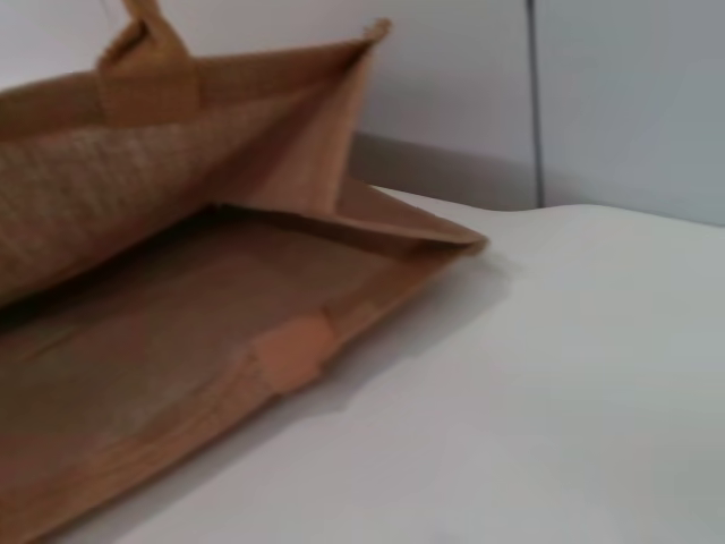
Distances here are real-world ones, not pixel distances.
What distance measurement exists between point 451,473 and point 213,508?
0.094m

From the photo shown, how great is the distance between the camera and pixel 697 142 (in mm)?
334

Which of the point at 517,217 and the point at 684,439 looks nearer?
the point at 684,439

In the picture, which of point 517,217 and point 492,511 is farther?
point 517,217

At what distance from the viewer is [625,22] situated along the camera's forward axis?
32.3 centimetres

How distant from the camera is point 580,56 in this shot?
0.345 meters

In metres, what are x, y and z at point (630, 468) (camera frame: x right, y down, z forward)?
(0.093, 0.070, 0.247)

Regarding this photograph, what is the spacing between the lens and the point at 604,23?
329mm

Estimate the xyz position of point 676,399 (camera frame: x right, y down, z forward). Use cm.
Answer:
(11.8, 4.8, 26.6)

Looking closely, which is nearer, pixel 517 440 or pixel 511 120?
pixel 517 440

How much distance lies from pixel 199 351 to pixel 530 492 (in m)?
0.173

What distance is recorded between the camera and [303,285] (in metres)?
0.365

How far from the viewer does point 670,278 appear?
32.0 cm

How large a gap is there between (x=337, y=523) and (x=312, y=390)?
70mm

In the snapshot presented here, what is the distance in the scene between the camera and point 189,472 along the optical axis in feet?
0.949

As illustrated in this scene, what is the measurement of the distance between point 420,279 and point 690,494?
0.153 meters

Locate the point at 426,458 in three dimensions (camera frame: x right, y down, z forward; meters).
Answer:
(0.022, 0.072, 0.268)

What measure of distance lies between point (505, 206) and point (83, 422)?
0.270 m

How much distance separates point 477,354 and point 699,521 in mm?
110

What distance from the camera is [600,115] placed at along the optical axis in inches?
14.07

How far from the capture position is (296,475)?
0.904 feet
